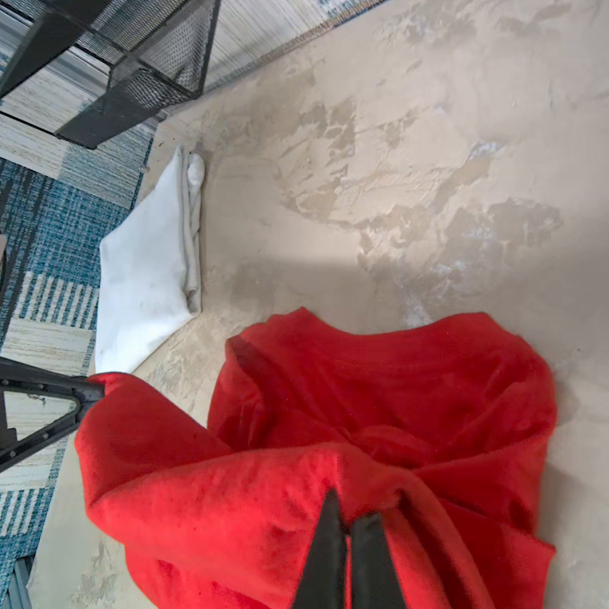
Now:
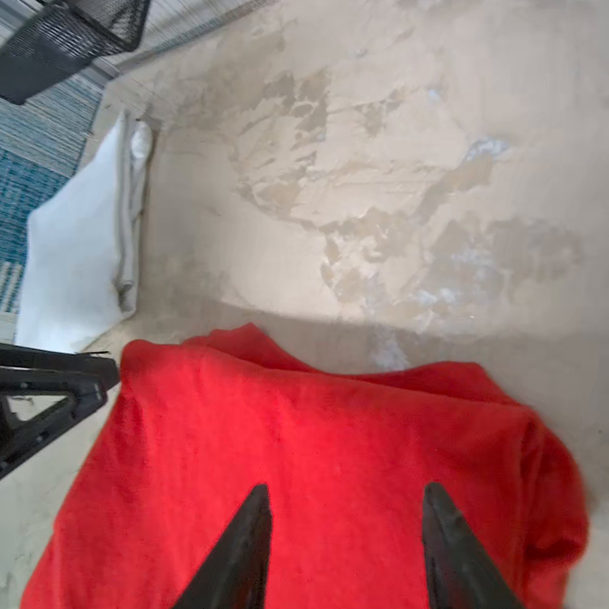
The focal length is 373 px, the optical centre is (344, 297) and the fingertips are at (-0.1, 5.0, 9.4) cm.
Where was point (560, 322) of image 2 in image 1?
[546, 274]
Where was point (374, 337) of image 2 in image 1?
[404, 305]
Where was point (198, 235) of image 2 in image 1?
[251, 243]
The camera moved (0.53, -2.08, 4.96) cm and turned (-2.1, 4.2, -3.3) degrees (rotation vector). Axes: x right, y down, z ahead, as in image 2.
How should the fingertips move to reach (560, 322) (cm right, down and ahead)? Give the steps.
In image 1: (546, 274)
Lens distortion: small
Without the rotation = (546, 274) rotated by (2.1, -4.2, 3.3) degrees = (514, 272)
Parallax in y = 272 − 322 = -50 px
Pixels from centre = 272 − 297 = -25 px
Depth = (focal length × move down − pixels from centre × move ahead) ÷ parallax = (373 × (-2.08) − (-25) × 4.96) ÷ (-50) = (-775.84 − (-124)) ÷ (-50) = -651.84 ÷ (-50) = 13.0 cm
Right of the camera = (x − centre x) × depth ÷ focal length = (560 − 344) × 13.0 ÷ 373 = 7.5 cm
Down from the camera = (y − centre y) × depth ÷ focal length = (322 − 297) × 13.0 ÷ 373 = 0.9 cm
From the fingertips = (right, down, depth) − fingertips = (7.5, 0.9, 13.0) − (-0.1, 5.0, 9.4) = (7.6, -4.1, 3.6) cm
Would the fingertips close on that exact spot? no
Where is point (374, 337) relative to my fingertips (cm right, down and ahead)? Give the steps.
In image 1: (404, 305)
Lens distortion: small
Without the rotation = (404, 305) rotated by (2.1, -4.2, 3.3) degrees = (376, 294)
Parallax in y = 294 − 337 = -43 px
Pixels from centre = 294 − 297 = -3 px
Depth = (focal length × move down − pixels from centre × move ahead) ÷ parallax = (373 × (-2.08) − (-3) × 4.96) ÷ (-43) = (-775.84 − (-14.88)) ÷ (-43) = -760.96 ÷ (-43) = 17.7 cm
Right of the camera = (x − centre x) × depth ÷ focal length = (374 − 344) × 17.7 ÷ 373 = 1.4 cm
Down from the camera = (y − centre y) × depth ÷ focal length = (337 − 297) × 17.7 ÷ 373 = 1.9 cm
From the fingertips = (right, down, depth) − fingertips = (1.4, 1.9, 17.7) − (-0.1, 5.0, 9.4) = (1.5, -3.1, 8.3) cm
Would the fingertips close on that exact spot? no
